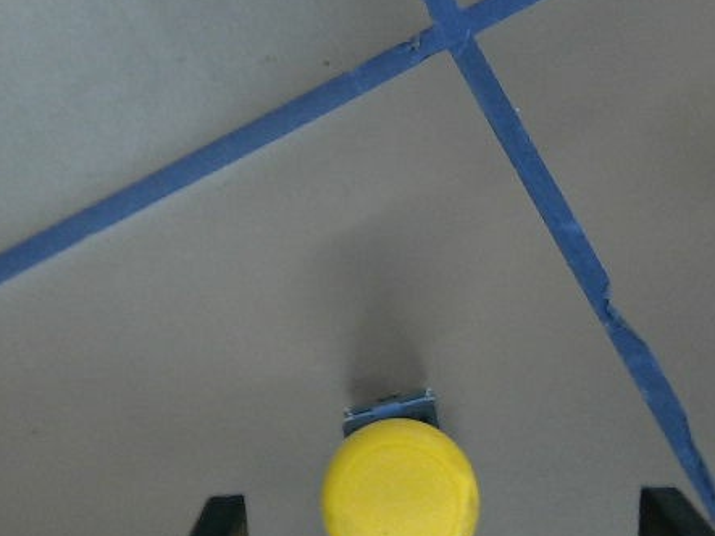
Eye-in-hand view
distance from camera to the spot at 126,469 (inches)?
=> It's roughly 10.5 in from the lens.
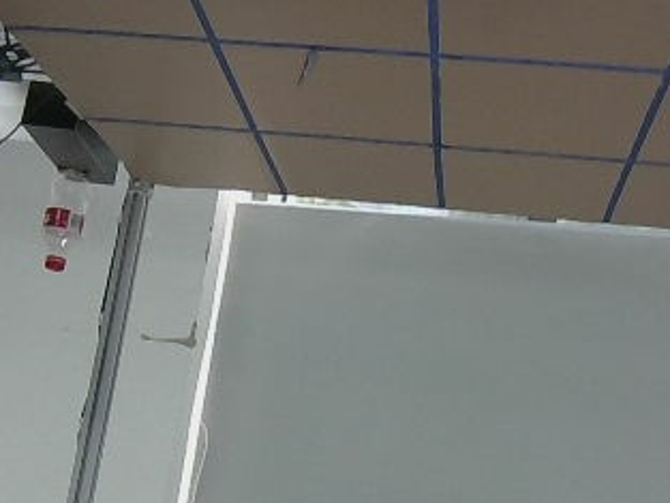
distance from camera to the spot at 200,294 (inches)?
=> It's roughly 103.7 in from the lens.
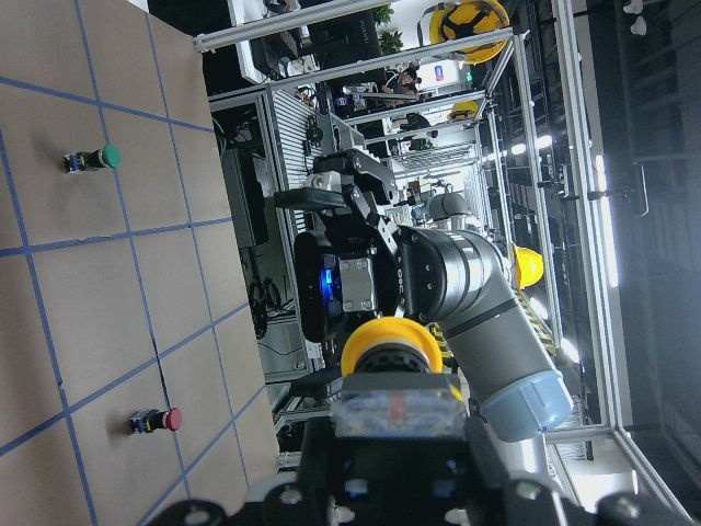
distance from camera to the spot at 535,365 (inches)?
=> It's roughly 16.2 in from the lens.
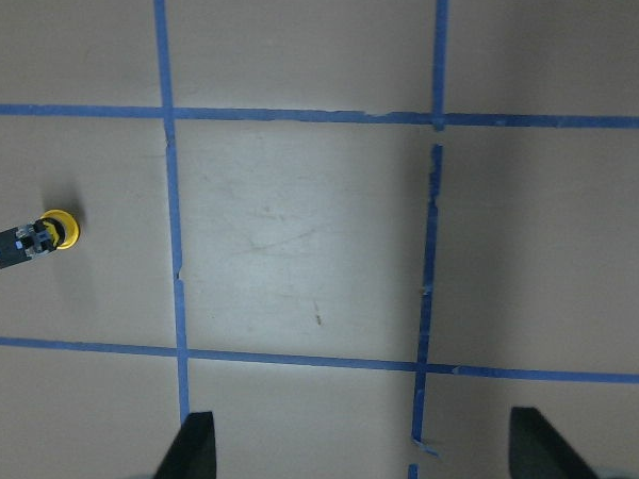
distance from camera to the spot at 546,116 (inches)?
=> It's roughly 16.3 in from the lens.
